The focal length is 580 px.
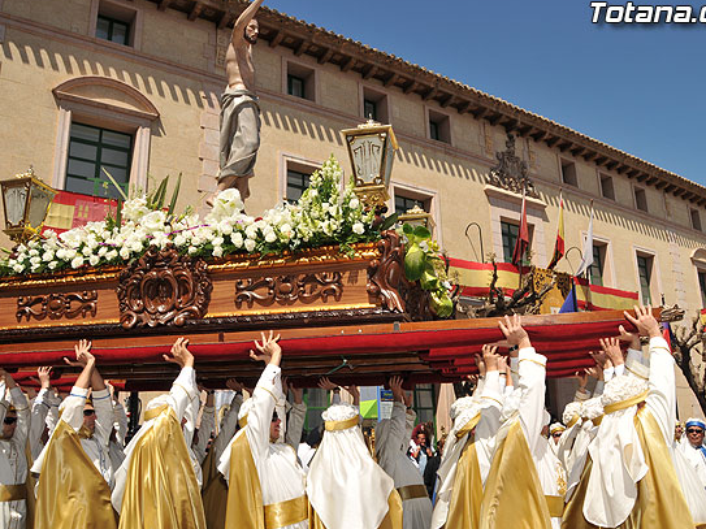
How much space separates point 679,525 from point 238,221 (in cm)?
352

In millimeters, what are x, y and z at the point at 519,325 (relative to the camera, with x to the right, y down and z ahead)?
(1067, 392, 3681)

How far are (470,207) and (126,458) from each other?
1446 centimetres

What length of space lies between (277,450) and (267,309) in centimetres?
134

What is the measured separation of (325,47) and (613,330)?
13.3 m

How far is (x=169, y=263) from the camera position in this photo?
439 cm

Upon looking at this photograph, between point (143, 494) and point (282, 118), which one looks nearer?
point (143, 494)

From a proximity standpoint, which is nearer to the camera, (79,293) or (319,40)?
(79,293)

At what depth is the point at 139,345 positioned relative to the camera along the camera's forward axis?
13.8 feet

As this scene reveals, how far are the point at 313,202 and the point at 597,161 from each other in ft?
65.7

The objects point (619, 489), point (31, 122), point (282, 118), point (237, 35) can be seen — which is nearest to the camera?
point (619, 489)

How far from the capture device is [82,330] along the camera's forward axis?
177 inches

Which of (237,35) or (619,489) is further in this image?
(237,35)

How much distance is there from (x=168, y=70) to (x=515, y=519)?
1232 centimetres

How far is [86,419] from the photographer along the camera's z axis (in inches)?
202

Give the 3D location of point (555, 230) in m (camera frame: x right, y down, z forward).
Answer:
(6.83, -1.14, 19.33)

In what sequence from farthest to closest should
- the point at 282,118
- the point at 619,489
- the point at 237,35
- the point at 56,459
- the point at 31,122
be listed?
the point at 282,118
the point at 31,122
the point at 237,35
the point at 56,459
the point at 619,489

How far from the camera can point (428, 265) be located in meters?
4.13

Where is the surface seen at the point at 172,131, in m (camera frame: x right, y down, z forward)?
(-3.98, -2.92, 12.82)

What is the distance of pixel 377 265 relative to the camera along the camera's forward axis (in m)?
3.81

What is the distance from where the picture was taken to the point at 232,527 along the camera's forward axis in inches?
161

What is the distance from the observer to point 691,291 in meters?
23.6

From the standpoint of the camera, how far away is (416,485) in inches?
229
